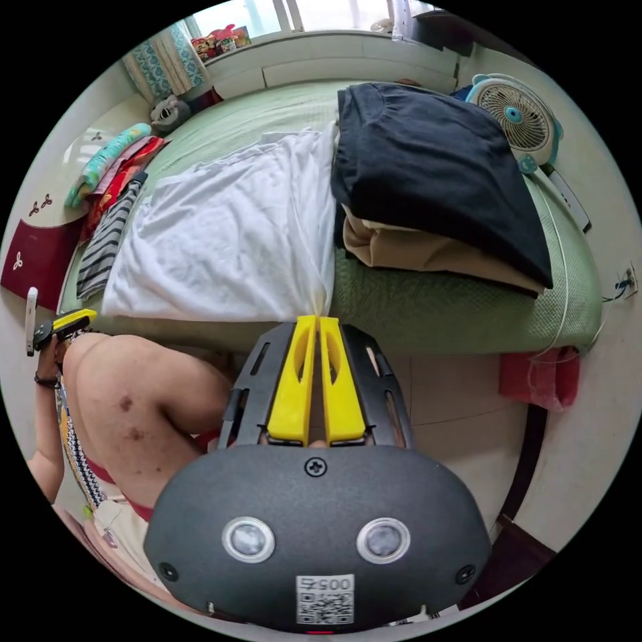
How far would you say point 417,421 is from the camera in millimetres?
631

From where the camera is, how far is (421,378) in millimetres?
671

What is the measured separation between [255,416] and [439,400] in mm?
811

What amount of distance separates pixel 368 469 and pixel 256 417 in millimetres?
43

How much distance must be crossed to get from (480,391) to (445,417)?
8.52 inches

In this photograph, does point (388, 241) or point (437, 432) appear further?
point (437, 432)

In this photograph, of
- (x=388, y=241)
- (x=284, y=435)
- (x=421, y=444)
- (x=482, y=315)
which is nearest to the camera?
(x=284, y=435)

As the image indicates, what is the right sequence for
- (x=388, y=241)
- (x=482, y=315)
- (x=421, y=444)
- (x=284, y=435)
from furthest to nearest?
(x=421, y=444) > (x=482, y=315) > (x=388, y=241) > (x=284, y=435)

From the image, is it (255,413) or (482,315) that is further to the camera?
(482,315)

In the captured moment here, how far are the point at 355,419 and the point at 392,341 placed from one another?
0.649ft

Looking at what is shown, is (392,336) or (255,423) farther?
(392,336)

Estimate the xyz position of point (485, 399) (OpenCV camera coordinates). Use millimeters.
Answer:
(730, 333, 615)

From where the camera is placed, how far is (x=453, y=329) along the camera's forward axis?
223 mm

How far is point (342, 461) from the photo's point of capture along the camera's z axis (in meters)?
0.046

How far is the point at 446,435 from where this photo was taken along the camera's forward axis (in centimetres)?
60.1

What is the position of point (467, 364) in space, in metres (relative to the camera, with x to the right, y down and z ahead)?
(0.634, 0.169, 0.667)

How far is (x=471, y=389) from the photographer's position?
0.637 metres

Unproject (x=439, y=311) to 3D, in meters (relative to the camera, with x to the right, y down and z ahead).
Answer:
(0.147, -0.017, 0.211)

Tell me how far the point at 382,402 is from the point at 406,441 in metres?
0.018

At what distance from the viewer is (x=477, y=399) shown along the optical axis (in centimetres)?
62.1

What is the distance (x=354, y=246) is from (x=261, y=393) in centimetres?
15.2

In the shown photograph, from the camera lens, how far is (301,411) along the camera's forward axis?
0.066 meters

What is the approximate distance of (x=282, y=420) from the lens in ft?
0.208
